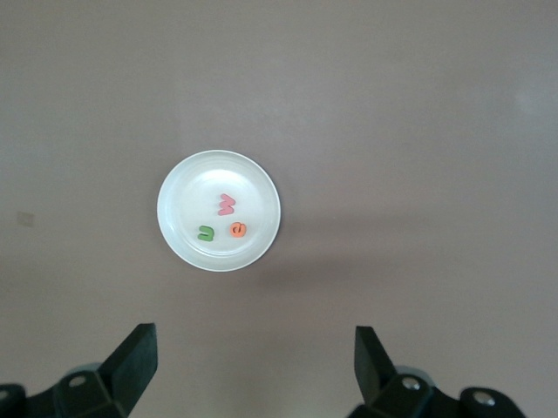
[request] Please give distance of the beige plate at (185, 196) from the spot at pixel (497, 208). Report lengths in cm. Number only.
[reply] 52.1
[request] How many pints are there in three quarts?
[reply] There are six pints in three quarts.
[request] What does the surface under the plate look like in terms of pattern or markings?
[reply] It is a plain greyish-beige surface with soft shadows and a small faint darker mark on the left.
[request] What distance separates the spot at pixel (404, 24) from the spot at pixel (262, 199), in cm? Number only.
[reply] 35.2
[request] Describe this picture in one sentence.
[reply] A round white plate holding three small colourful character-shaped pieces sits on a plain greyish surface, with two dark gripper fingers at the bottom of the view.
[request] Depth estimate for the spot at pixel (138, 284), please. Report lengths in cm. Number only.
[reply] 58.9
[request] What depth would a depth sensor at the camera report for the beige plate at (185, 196), in cm? Number only.
[reply] 56.0
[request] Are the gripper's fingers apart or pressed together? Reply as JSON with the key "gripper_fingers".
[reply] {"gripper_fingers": "apart"}
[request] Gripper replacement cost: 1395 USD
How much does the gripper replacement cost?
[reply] 1395 USD
